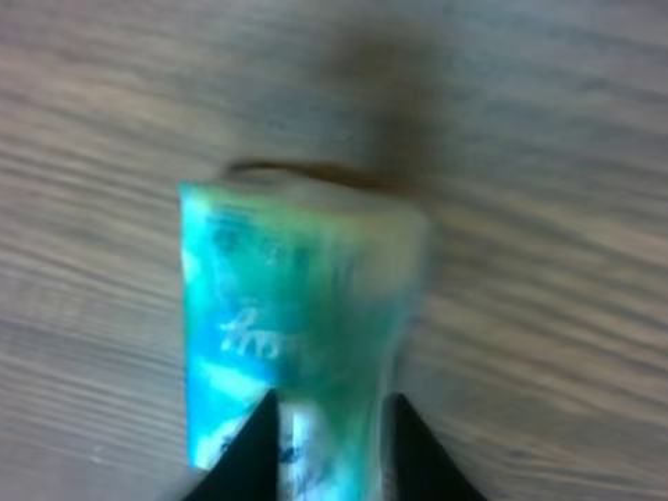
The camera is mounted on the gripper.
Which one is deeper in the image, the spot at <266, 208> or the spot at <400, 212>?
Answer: spot at <400, 212>
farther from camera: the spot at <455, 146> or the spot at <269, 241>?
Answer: spot at <455, 146>
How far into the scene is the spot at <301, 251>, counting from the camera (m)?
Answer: 0.085
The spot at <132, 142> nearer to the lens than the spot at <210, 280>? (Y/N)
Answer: N.
